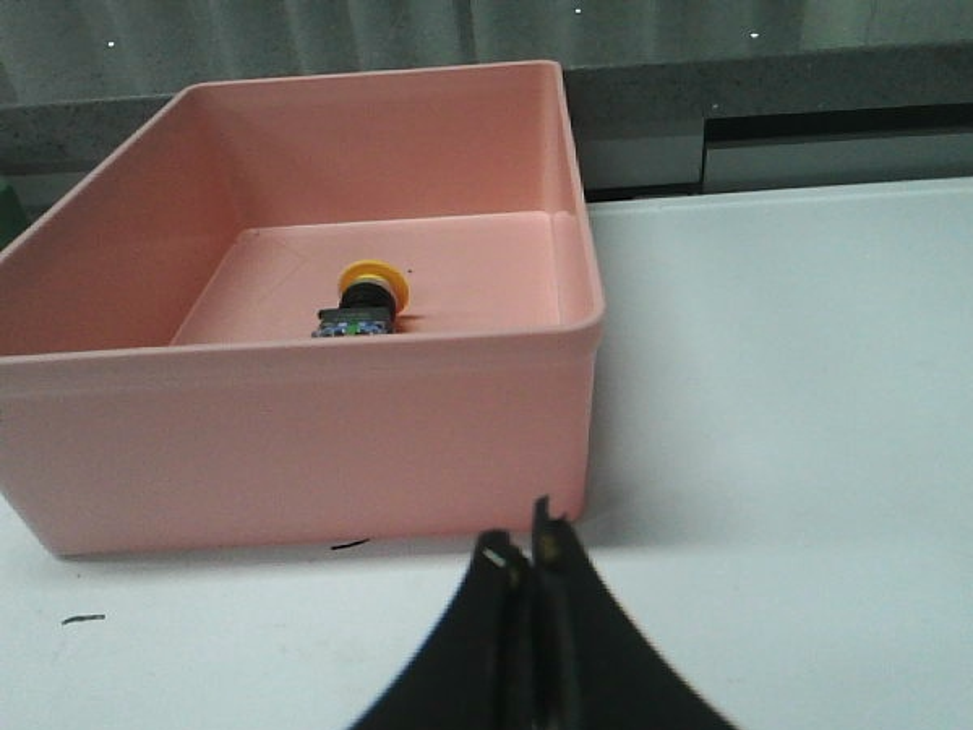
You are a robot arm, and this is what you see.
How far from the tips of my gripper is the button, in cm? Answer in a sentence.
Measured from the fingertips, the button is 31.2 cm away.
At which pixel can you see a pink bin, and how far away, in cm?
(308, 414), 27.3 cm
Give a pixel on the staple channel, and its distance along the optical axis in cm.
I can't tell, because I don't see any staple channel.
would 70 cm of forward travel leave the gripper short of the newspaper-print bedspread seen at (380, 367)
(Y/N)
I can't find the newspaper-print bedspread in this picture.
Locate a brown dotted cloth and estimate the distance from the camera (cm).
This photo doesn't show any brown dotted cloth.
